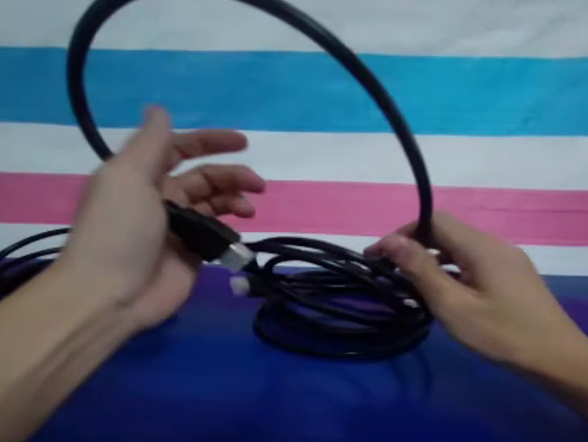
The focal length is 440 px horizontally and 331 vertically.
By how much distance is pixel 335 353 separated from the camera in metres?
0.305

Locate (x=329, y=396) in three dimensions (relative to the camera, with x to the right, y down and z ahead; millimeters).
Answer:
(25, 166, 292)

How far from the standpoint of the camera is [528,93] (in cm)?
41.3

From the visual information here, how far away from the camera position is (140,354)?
0.343m

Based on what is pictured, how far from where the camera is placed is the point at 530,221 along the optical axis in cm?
43.4

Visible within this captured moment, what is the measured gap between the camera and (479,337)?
17.7 cm

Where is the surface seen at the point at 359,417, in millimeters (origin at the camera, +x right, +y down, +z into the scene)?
(47, 182, 277)

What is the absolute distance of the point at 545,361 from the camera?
16.4cm

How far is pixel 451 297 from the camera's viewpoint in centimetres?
18.8

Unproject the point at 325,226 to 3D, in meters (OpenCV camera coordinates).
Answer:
(0.040, 0.010, 0.557)

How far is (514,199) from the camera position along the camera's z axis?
17.00 inches

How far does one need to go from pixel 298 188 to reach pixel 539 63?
0.917ft

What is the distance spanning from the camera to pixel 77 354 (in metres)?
0.163
